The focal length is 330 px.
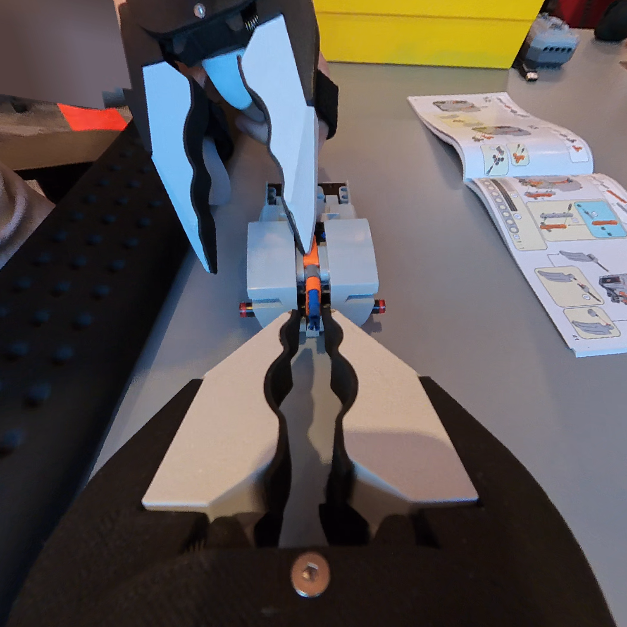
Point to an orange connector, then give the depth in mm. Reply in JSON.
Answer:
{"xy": [310, 263], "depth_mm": 171}

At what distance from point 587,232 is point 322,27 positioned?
1.361ft

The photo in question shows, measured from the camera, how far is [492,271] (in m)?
0.241

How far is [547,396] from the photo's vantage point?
178 mm

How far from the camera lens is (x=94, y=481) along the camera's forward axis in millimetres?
65

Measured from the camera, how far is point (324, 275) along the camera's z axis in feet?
0.549

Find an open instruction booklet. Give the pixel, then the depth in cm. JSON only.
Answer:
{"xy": [589, 246], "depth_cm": 25.4}

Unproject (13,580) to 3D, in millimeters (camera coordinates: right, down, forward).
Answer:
(-110, 99, 115)

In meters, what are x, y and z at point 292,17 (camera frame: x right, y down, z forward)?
(-0.009, -0.130, 0.162)

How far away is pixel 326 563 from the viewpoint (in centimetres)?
4.8

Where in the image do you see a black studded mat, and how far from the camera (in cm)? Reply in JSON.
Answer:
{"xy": [27, 332], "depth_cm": 17.5}

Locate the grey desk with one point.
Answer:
(459, 393)

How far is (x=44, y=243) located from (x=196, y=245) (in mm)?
117

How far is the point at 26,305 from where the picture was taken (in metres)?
0.186

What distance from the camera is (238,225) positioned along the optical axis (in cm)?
26.9

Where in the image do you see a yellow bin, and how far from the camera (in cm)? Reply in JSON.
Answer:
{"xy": [413, 10], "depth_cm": 44.5}

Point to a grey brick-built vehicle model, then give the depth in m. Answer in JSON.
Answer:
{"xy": [271, 263], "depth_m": 0.166}

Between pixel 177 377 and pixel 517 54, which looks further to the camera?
pixel 517 54

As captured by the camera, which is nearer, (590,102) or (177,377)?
(177,377)

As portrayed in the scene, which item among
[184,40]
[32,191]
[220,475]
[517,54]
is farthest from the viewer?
[517,54]

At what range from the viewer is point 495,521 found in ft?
0.187

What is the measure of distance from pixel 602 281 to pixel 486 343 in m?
0.109

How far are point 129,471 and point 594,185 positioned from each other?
38.5 centimetres
